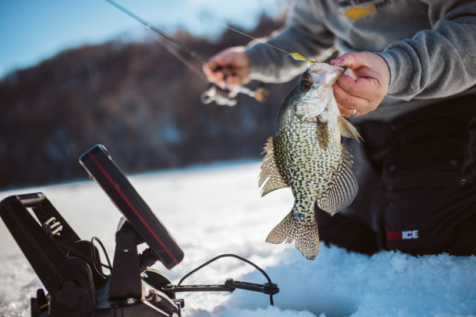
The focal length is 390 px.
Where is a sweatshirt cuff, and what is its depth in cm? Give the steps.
Pixel: (399, 70)
Edge pixels: (398, 46), (401, 97)
Apparent size = sqrt((401 - 398)^2 + (97 - 46)^2) = 51 px
Actual size: about 7.8 cm
Depth = focal length * actual size / apparent size = 390 * 7.8 / 51 = 59.6 cm
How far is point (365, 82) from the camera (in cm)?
55.7
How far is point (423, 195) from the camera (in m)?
0.728
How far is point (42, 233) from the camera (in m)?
0.500
